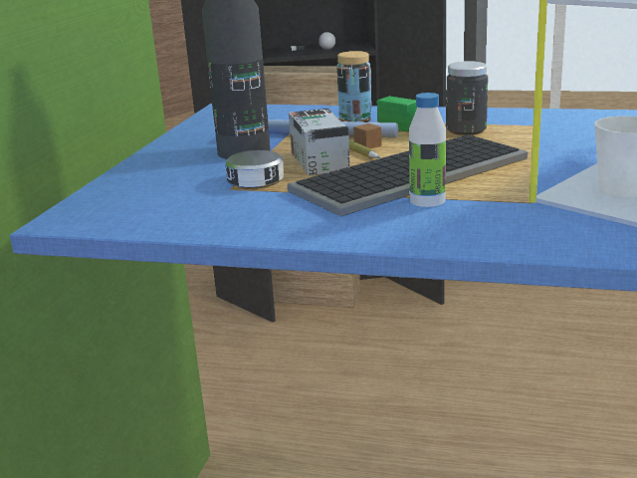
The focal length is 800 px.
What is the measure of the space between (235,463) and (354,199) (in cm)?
119.4

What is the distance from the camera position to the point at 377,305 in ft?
9.114

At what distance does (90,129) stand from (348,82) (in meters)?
0.471

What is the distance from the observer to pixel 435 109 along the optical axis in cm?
102.4

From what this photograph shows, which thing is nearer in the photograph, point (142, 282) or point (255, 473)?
point (142, 282)

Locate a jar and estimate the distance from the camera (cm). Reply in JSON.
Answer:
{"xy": [354, 87], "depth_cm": 142.5}

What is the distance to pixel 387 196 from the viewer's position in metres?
1.081

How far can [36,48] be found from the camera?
128.1cm

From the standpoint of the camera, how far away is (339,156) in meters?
1.207

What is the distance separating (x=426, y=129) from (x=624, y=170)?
10.36 inches

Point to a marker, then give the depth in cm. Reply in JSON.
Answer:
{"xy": [362, 149], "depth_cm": 127.7}

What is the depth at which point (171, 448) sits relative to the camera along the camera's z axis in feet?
6.068

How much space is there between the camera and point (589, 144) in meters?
1.279

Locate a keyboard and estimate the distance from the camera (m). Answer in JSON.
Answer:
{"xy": [394, 178], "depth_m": 1.123}

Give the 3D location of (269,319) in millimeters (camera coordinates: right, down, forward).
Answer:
(-167, 272, 2712)

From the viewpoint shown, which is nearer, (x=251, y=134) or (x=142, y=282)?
(x=251, y=134)

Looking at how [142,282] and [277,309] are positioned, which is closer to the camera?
[142,282]

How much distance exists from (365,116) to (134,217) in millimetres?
530

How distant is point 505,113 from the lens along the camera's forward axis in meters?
1.487

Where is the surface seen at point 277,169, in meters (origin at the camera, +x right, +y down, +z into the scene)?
(-0.060, -0.101, 1.170)
